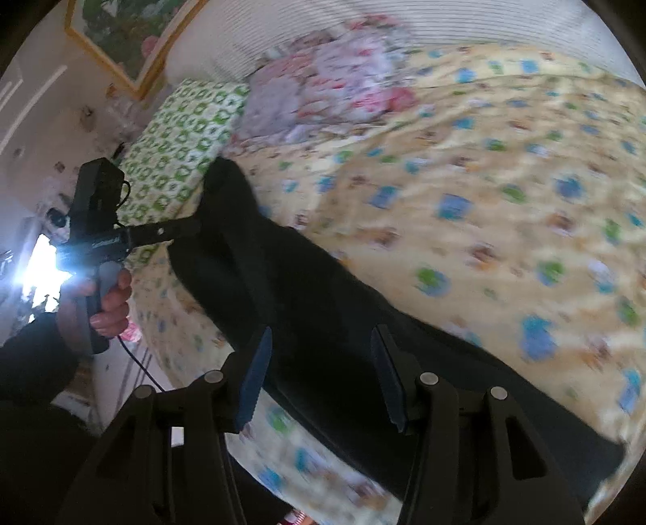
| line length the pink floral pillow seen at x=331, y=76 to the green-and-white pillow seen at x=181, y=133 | 0.449 m. |
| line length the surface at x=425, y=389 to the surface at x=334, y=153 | 0.350 m. |
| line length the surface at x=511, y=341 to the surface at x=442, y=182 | 0.163 m. |
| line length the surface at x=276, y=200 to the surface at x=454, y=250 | 0.262 m. |
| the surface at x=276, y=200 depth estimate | 0.358 m. |
